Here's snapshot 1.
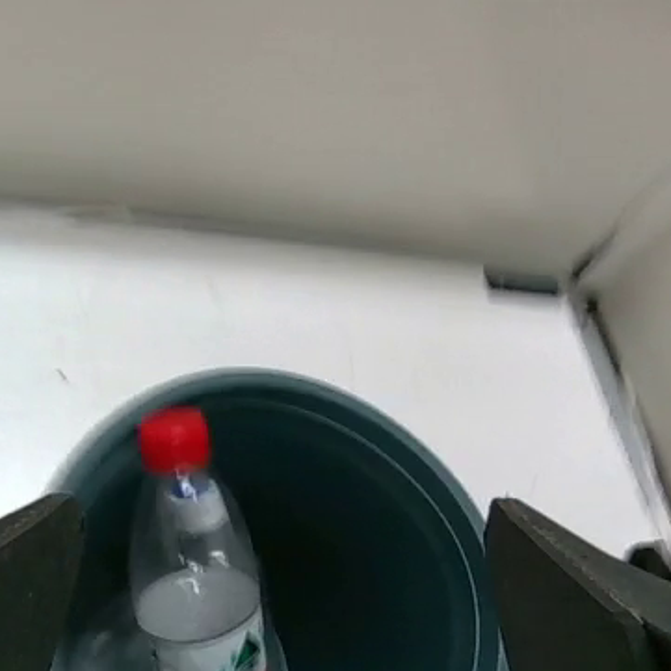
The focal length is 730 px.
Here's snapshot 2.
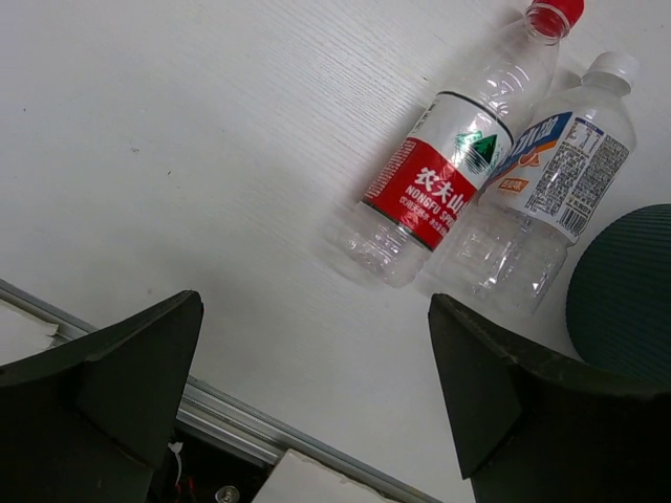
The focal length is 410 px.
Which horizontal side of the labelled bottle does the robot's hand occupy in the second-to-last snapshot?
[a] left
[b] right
b
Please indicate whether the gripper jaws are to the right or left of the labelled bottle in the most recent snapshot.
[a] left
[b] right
a
